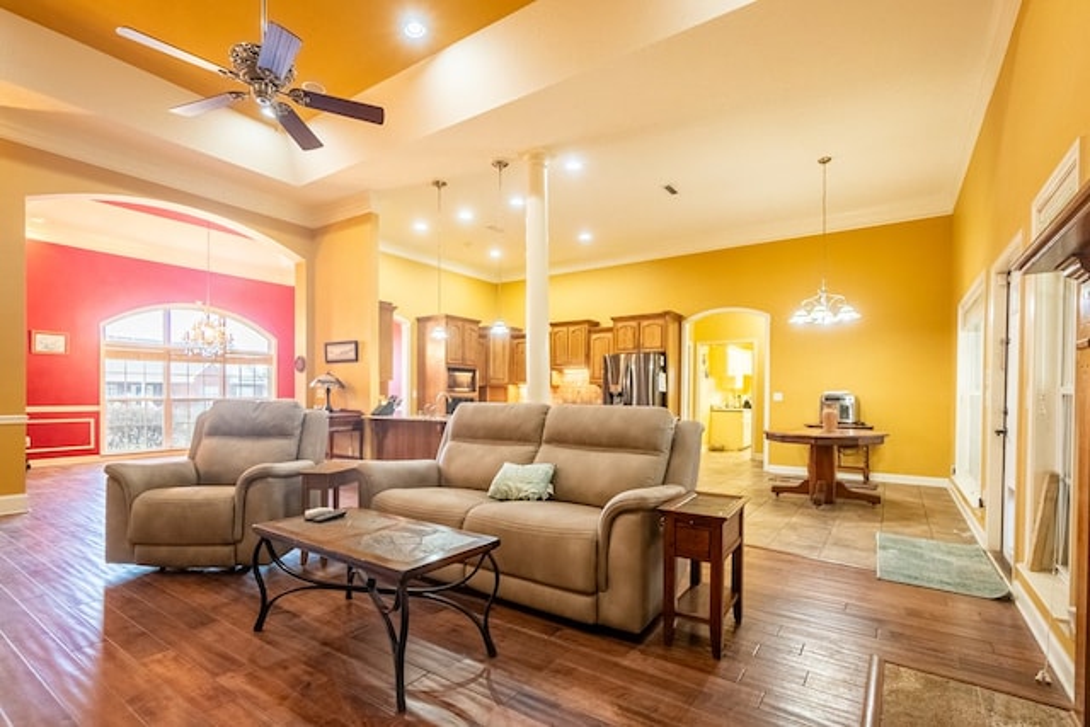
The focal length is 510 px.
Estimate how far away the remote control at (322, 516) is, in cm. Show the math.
Opposite edges: (303, 514), (346, 514)
True span across the line of sight ~ 21.9 cm
Apparent span = 346 - 303 = 43 px
Depth = focal length * true span / apparent span = 510 * 21.9 / 43 = 259.7 cm
